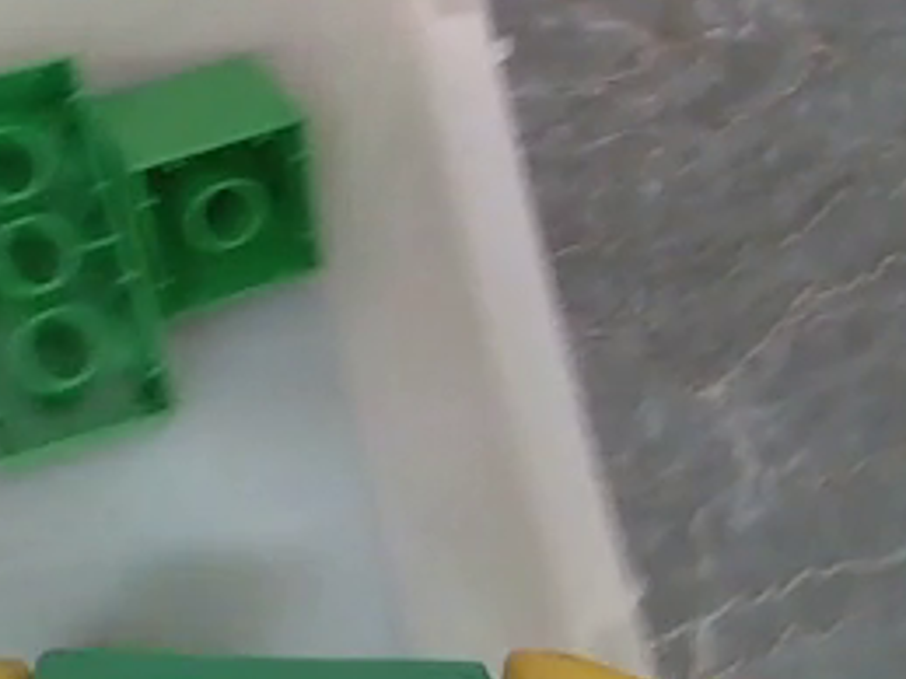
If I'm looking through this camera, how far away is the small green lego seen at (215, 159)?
23.2cm
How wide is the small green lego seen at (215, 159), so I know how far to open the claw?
3.1cm
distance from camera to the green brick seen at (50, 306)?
22.1cm
